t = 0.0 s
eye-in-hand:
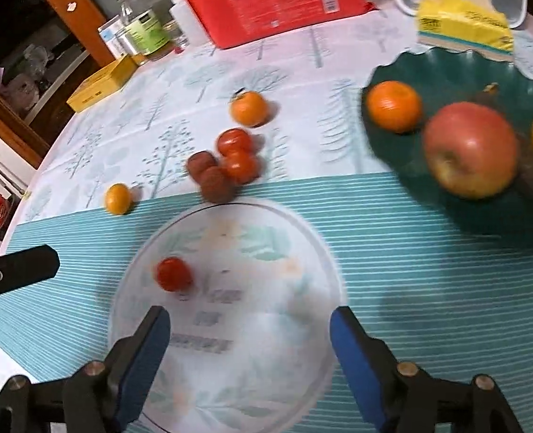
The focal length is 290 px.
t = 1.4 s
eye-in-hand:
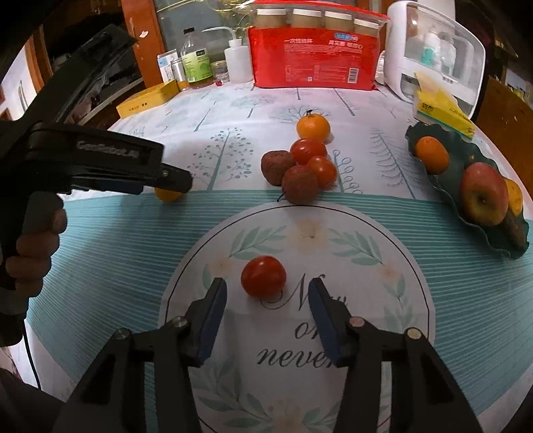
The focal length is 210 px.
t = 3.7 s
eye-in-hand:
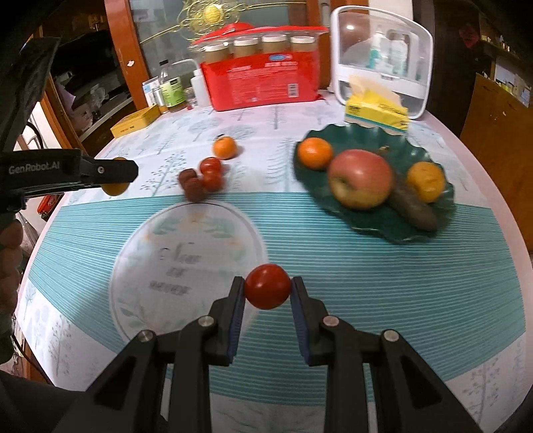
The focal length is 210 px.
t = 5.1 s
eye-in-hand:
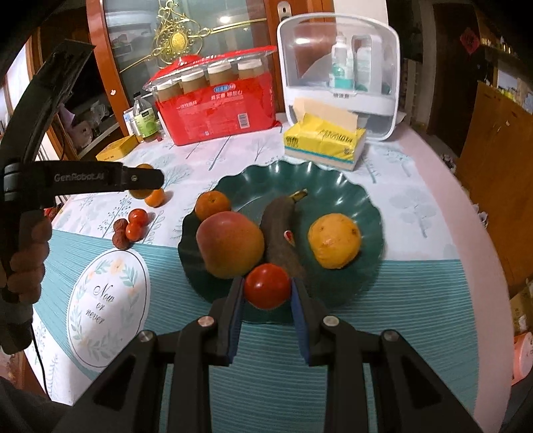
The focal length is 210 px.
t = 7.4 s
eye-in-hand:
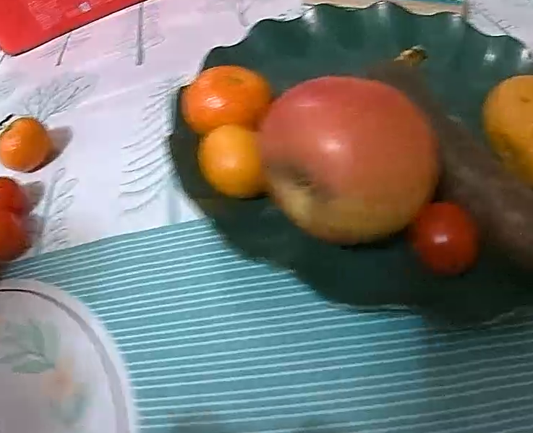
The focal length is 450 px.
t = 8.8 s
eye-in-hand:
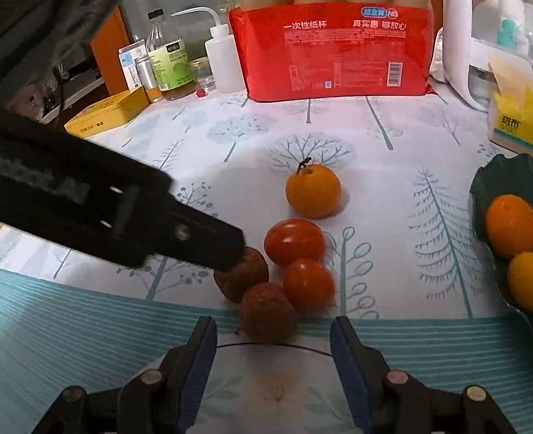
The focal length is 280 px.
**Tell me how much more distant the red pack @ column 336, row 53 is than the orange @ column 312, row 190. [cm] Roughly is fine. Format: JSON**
{"answer_cm": 13}

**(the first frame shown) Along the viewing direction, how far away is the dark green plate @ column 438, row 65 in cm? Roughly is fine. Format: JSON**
{"answer_cm": 24}

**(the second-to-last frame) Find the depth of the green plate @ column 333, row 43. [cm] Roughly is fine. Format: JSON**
{"answer_cm": 28}

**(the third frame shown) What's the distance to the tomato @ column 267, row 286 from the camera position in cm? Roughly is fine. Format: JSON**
{"answer_cm": 11}

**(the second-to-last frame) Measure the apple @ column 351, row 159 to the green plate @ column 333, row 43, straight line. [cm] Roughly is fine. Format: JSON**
{"answer_cm": 17}

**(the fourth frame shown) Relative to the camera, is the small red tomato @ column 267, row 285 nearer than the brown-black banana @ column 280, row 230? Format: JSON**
{"answer": true}

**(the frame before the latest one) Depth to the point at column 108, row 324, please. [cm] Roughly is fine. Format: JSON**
{"answer_cm": 18}

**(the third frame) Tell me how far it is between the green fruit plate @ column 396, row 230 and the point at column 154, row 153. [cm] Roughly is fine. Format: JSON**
{"answer_cm": 46}

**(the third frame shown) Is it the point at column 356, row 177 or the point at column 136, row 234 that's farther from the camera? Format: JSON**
{"answer": "point at column 136, row 234"}

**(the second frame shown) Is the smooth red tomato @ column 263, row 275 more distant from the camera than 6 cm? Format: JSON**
{"answer": true}

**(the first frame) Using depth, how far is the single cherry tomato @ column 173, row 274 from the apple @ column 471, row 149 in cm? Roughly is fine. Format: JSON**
{"answer_cm": 22}

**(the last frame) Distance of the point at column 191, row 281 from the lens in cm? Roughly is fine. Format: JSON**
{"answer_cm": 18}

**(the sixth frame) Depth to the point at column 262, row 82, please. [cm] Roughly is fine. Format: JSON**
{"answer_cm": 37}

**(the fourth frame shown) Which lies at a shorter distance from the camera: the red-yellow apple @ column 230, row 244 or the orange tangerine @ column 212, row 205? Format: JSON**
{"answer": "red-yellow apple"}

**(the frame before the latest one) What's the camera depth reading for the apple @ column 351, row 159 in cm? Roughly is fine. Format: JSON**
{"answer_cm": 15}

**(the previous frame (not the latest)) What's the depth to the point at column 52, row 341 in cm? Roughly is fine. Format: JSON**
{"answer_cm": 18}

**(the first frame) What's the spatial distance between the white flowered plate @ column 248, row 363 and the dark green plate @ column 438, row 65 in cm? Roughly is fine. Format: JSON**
{"answer_cm": 33}

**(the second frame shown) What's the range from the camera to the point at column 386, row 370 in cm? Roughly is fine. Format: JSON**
{"answer_cm": 9}

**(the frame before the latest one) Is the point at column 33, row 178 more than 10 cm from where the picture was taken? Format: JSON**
{"answer": true}

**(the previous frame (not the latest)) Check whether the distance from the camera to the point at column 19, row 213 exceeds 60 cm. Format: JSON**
{"answer": false}

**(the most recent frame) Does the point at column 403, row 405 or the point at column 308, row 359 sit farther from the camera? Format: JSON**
{"answer": "point at column 308, row 359"}

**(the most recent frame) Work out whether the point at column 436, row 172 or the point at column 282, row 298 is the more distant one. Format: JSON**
{"answer": "point at column 436, row 172"}

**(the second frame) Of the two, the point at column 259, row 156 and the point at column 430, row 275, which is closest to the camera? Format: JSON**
{"answer": "point at column 430, row 275"}

